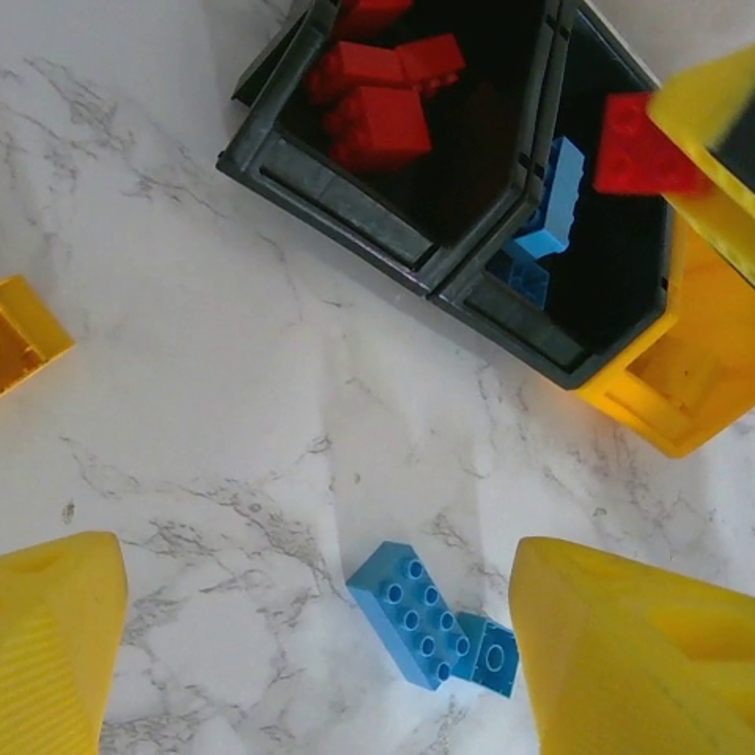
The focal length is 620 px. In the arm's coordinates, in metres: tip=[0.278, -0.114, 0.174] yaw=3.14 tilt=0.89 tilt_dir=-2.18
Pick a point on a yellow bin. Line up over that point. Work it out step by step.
Yellow bin: pixel (692, 386)
Spot straight below the gripper: (67, 516)
Offset right in the image: about 0.365 m
Offset up in the image: about 0.077 m
Image right, in the arm's axes = (cos(yaw), sin(yaw)) = (cos(3.14), sin(3.14)) = (-1.000, 0.002)
Image up, in the arm's axes = (-sin(yaw), cos(yaw)) = (-0.002, -1.000)
Move = offset right * image right + offset up * image up = 0.365 * (-1.000, 0.002) + 0.077 * (-0.002, -1.000) = (-0.365, -0.076) m
New position = tip + move = (0.278, -0.114) + (-0.365, -0.076) = (-0.087, -0.190) m
Distance to move = sqrt((-0.365)^2 + (-0.076)^2) = 0.373 m
Lined up before the move (within 0.02 m)? 0.373 >= 0.02, so no
